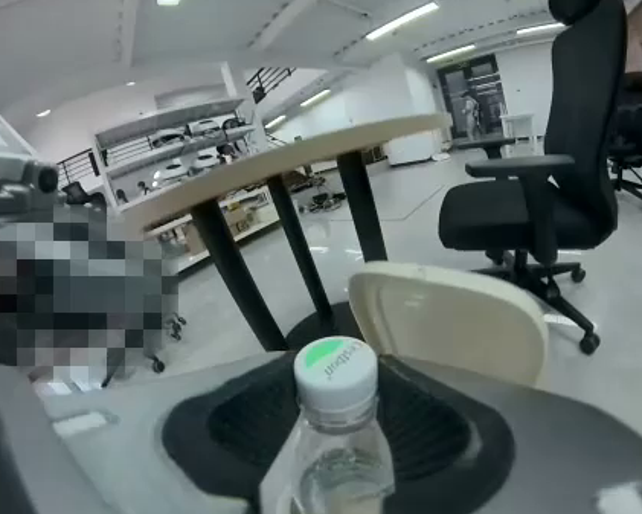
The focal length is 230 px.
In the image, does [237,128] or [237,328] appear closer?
[237,328]

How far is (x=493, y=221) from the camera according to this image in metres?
0.476

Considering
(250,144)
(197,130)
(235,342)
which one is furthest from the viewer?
(250,144)

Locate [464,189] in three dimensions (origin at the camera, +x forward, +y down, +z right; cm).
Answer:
(76.9, -25.7, 54.8)

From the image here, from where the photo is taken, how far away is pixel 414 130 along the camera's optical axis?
0.808 feet

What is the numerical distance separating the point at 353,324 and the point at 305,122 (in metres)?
5.803

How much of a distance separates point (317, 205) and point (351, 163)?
9.288ft

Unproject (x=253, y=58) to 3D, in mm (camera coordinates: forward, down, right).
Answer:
(2678, -2859, -1030)

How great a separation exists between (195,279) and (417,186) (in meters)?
2.931

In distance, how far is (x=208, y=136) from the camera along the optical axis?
218.9 centimetres

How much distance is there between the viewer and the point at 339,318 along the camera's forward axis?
40.80 inches

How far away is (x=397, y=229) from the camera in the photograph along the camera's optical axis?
1.797 m

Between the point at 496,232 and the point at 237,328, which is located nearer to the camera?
the point at 496,232

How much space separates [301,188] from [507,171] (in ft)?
12.227

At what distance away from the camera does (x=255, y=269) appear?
2059 mm

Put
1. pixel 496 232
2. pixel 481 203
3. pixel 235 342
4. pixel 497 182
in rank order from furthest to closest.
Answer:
pixel 235 342
pixel 497 182
pixel 481 203
pixel 496 232

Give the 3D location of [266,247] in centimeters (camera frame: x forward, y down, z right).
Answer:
(250.5, -9.8, -60.2)

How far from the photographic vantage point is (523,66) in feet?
10.098

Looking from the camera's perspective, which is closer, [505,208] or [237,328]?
[505,208]

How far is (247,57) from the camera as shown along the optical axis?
2618 millimetres

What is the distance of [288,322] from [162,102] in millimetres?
8331

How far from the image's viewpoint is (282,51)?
2925mm

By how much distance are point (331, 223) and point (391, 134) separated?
2.356 meters
